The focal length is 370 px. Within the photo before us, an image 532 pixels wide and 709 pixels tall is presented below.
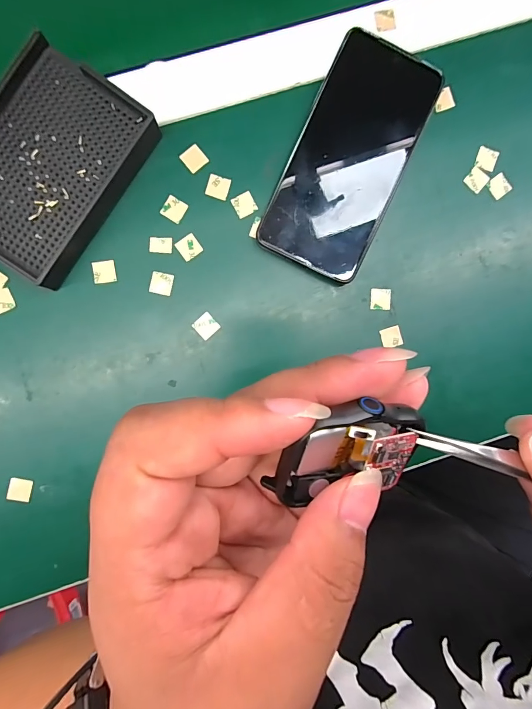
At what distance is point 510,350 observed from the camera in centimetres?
29.1

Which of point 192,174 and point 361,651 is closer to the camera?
point 361,651

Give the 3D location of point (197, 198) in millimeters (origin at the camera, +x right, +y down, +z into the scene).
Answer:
(-50, -113, 265)

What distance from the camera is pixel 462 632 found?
21.9 centimetres

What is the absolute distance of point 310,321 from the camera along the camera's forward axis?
0.908 feet

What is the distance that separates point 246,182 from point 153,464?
0.774 ft

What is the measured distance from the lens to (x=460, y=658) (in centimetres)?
20.4

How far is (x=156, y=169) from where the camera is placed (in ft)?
0.862

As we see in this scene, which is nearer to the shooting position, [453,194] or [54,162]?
[54,162]

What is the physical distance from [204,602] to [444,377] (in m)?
0.250

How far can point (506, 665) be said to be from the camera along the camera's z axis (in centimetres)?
19.8

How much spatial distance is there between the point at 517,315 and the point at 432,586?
0.692ft

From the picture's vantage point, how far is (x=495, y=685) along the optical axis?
19.0 cm

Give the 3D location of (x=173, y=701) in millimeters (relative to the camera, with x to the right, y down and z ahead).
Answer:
(-24, 88, 93)

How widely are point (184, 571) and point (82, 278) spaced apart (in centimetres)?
22.8

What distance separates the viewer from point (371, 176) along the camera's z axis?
0.261m

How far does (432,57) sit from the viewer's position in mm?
271

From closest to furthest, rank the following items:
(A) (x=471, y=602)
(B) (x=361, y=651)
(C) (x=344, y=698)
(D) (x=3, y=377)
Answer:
1. (C) (x=344, y=698)
2. (B) (x=361, y=651)
3. (A) (x=471, y=602)
4. (D) (x=3, y=377)

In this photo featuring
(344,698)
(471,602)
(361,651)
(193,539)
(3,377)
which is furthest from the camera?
(3,377)

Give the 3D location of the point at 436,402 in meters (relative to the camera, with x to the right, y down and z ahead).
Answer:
(0.133, 0.038, 0.285)

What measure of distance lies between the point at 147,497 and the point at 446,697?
204 millimetres

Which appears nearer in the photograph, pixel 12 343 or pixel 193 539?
pixel 193 539

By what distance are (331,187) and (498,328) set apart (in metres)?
0.172
